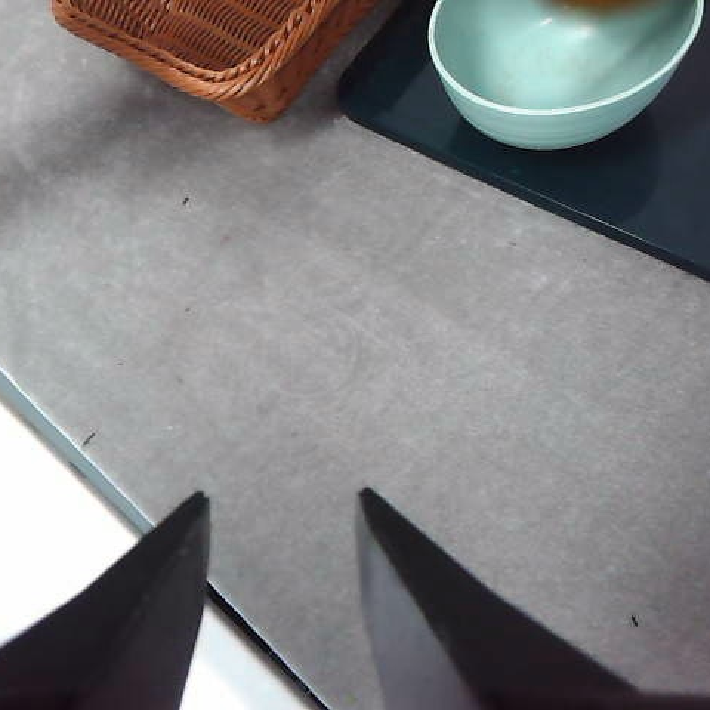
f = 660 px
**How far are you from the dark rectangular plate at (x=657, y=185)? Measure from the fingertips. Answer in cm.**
29.5cm.

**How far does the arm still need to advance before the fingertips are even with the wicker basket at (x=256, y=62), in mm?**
About 283mm, forward only.

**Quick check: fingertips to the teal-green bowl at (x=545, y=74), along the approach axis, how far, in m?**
Approx. 0.293m.

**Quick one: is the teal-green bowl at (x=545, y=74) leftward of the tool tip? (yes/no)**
No

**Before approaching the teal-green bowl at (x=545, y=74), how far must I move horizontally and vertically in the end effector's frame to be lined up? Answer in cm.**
In the tool frame, pointing the fingers straight at the teal-green bowl at (x=545, y=74) calls for a shift of 14.5cm to the right and 8.2cm up.

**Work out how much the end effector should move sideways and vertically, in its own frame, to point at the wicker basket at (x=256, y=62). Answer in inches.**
The sideways and vertical offset from the gripper's axis to the wicker basket at (x=256, y=62) is 0.5in to the left and 3.4in up.

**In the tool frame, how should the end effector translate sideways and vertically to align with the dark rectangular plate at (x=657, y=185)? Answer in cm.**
In the tool frame, pointing the fingers straight at the dark rectangular plate at (x=657, y=185) calls for a shift of 18.4cm to the right and 3.0cm up.

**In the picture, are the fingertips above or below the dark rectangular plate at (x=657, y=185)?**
In the picture, the fingertips are below the dark rectangular plate at (x=657, y=185).

